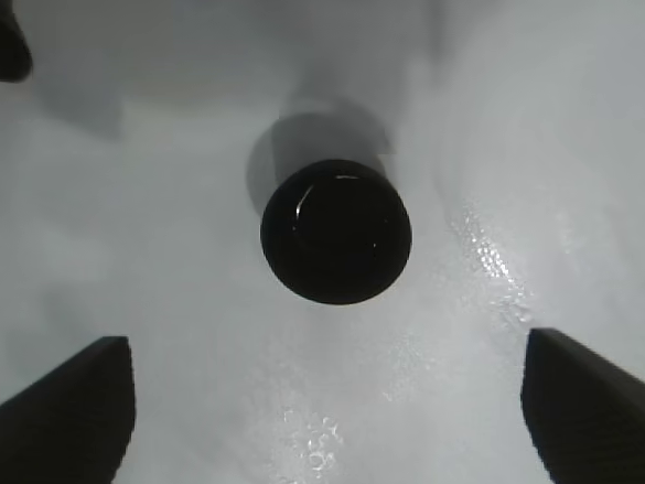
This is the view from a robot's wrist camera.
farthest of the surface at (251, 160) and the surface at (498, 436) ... the surface at (498, 436)
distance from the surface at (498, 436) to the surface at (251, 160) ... 17.1 centimetres
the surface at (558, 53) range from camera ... 21.0 centimetres
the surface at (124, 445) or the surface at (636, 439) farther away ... the surface at (124, 445)
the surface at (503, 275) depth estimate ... 23.9 centimetres
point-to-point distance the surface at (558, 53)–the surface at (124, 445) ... 19.7 centimetres
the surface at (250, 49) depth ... 21.2 centimetres
